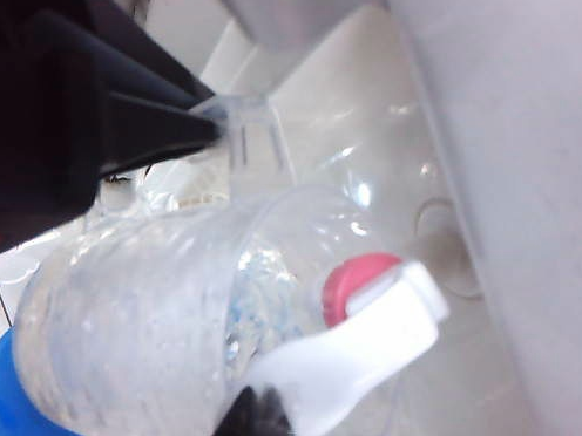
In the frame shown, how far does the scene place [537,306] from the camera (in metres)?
0.086

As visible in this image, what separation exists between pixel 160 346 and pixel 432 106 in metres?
0.080

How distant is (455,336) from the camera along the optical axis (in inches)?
6.57

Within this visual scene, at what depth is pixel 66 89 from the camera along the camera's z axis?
3.35 inches

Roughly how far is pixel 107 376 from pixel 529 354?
9.7 cm

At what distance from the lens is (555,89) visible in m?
0.070

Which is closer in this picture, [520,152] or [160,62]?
[520,152]

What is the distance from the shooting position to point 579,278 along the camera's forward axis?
0.077m

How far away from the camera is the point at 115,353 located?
132 mm

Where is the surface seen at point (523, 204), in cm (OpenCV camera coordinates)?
(3.6, -0.2, 8.1)

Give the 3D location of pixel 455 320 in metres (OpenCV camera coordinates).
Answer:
(0.051, 0.031, 0.165)

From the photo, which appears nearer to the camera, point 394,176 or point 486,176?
point 486,176

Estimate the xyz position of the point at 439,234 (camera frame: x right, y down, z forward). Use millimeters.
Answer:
(45, 5, 162)

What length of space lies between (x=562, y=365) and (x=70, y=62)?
0.304 ft

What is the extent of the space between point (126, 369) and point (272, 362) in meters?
0.050

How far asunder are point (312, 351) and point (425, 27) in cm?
6.0

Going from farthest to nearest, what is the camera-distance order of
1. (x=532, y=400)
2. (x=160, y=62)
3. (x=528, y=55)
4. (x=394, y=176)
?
(x=394, y=176), (x=160, y=62), (x=532, y=400), (x=528, y=55)

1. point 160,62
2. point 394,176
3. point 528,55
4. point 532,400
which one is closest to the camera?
point 528,55

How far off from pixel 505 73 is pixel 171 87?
0.273 feet

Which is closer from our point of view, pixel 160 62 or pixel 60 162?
pixel 60 162

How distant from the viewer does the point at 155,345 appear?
12.5 cm

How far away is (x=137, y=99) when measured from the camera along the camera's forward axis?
120 millimetres

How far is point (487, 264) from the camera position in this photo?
92 mm
